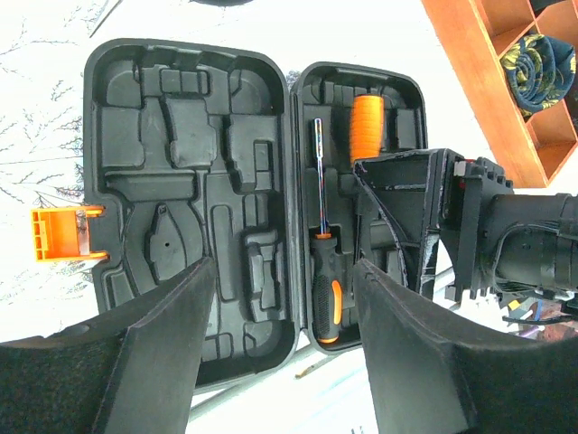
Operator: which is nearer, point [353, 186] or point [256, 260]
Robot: Point [256, 260]
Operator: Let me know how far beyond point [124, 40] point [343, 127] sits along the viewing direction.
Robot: ~10.5 cm
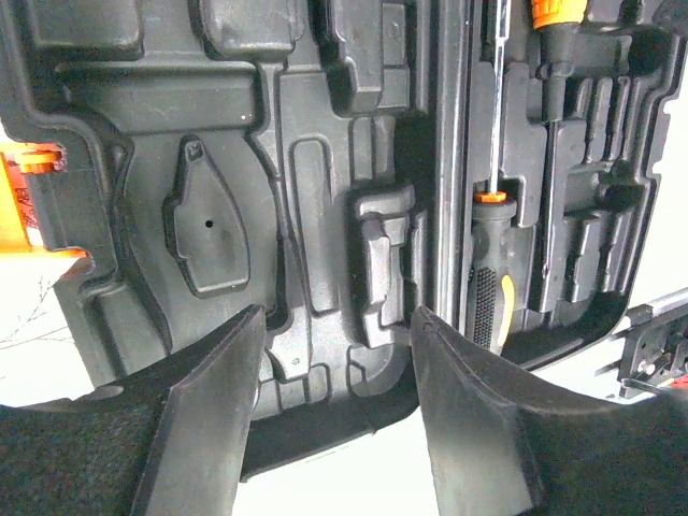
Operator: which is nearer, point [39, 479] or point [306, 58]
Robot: Point [39, 479]
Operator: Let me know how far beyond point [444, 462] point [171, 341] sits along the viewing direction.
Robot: ~5.5 cm
